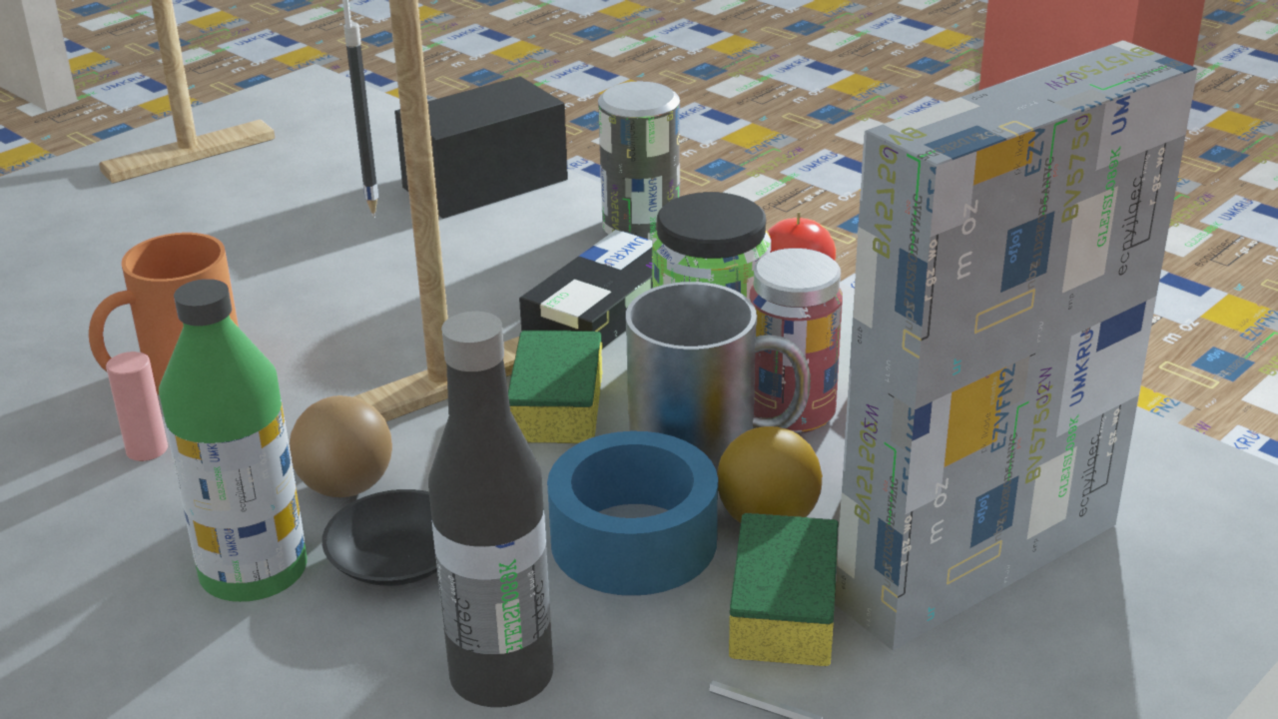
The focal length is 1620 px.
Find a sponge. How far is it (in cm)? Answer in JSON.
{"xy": [784, 590], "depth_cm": 92.5}
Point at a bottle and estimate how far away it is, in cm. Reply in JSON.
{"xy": [231, 452], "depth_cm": 92.5}
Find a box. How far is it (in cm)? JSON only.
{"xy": [1001, 330], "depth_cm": 86.1}
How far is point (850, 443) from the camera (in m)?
0.90
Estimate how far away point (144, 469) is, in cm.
110.0
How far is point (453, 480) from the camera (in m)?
0.83
